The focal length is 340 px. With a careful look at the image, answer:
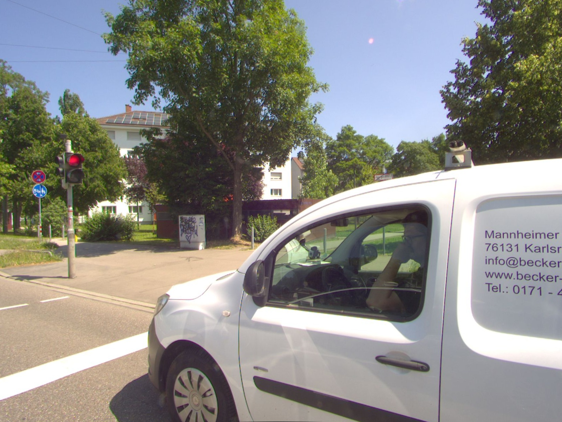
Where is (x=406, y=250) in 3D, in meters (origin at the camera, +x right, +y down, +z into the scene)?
(0.67, 0.20, 1.84)

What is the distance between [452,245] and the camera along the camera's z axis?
1.52 metres

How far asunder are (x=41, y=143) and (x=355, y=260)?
39.0 metres

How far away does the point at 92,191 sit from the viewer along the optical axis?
28.5m

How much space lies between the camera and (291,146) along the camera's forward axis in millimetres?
16299

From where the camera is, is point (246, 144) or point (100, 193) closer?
point (246, 144)

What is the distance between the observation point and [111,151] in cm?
3021

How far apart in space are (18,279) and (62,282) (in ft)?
5.17

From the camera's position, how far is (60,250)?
46.2 ft

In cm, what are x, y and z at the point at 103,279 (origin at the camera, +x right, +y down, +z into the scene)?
(-431, 159, 829)

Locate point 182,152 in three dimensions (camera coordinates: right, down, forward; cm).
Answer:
(-478, -271, 1664)

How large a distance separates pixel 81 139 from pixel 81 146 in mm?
667

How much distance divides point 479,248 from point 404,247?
416 mm

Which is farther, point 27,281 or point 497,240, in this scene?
point 27,281

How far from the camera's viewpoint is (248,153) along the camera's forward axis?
15568 mm

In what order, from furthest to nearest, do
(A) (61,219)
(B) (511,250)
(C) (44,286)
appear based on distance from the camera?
1. (A) (61,219)
2. (C) (44,286)
3. (B) (511,250)

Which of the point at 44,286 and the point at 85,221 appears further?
the point at 85,221

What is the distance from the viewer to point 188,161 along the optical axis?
1581 cm

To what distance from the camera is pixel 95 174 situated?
2861 cm

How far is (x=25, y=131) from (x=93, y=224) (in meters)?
20.9

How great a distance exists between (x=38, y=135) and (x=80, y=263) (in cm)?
3092

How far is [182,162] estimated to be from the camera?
16.1 metres

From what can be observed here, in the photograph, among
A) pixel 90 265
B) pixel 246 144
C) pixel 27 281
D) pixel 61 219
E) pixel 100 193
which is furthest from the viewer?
pixel 100 193
